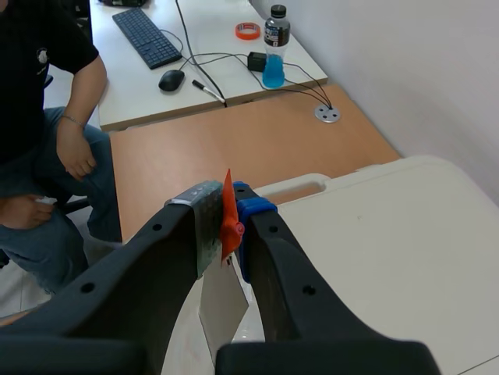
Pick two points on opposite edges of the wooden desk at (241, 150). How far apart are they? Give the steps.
True span ~ 68.7 cm
Edges: (116, 187), (363, 114)
Apparent span = sqrt((363 - 116)**2 + (187 - 114)**2) = 258 px
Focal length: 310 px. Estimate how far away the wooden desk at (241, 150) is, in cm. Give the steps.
Depth = focal length * true span / apparent span = 310 * 68.7 / 258 = 82.5 cm
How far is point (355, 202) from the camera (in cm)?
43.7
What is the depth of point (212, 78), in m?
0.941
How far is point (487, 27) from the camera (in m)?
0.503
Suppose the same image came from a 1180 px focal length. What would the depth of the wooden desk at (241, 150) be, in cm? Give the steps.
Depth = focal length * true span / apparent span = 1180 * 68.7 / 258 = 314.2 cm
